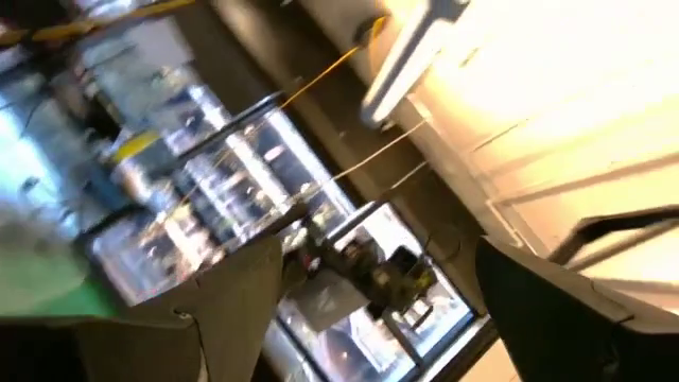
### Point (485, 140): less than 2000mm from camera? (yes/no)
No

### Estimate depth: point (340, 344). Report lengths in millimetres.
3549mm

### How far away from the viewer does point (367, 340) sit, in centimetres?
357.9cm

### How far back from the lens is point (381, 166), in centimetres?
370.0cm

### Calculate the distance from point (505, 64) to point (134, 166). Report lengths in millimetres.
2603mm

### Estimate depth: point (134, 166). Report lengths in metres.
2.222m

